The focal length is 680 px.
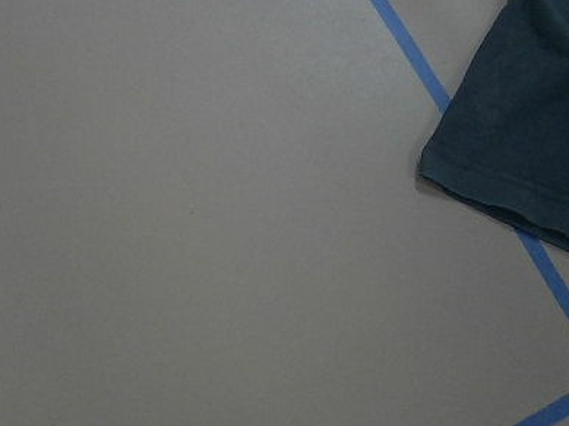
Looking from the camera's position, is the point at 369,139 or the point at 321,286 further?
the point at 369,139

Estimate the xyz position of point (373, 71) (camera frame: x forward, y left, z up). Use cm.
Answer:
(42.7, -5.5, 8.8)

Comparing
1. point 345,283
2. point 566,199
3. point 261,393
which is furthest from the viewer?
point 566,199

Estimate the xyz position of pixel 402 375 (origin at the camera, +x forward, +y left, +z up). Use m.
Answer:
(0.369, -0.064, -0.088)

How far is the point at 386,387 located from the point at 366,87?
180mm

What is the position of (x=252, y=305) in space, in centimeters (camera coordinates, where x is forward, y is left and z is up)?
(37.1, 1.8, -5.0)

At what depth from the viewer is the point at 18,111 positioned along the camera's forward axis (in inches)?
15.38

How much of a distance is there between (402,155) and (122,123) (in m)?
0.168

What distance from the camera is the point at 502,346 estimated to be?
0.380m

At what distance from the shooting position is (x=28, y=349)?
350 millimetres

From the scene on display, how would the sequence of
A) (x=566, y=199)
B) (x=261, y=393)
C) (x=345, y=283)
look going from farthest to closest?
1. (x=566, y=199)
2. (x=345, y=283)
3. (x=261, y=393)

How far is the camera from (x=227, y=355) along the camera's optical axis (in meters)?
0.362

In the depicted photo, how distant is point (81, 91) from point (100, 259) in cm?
10.4

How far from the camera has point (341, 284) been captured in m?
0.381

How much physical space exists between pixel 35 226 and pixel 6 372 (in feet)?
0.261

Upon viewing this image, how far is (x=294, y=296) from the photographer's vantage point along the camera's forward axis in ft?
1.233

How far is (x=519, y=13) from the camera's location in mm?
449

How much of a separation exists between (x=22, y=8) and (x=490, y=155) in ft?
0.978

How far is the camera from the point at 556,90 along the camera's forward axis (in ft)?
1.420

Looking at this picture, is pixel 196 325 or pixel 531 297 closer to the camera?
pixel 196 325

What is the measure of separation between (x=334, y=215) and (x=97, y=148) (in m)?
0.142

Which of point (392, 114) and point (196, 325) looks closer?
point (196, 325)

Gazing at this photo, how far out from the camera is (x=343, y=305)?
37.7 centimetres
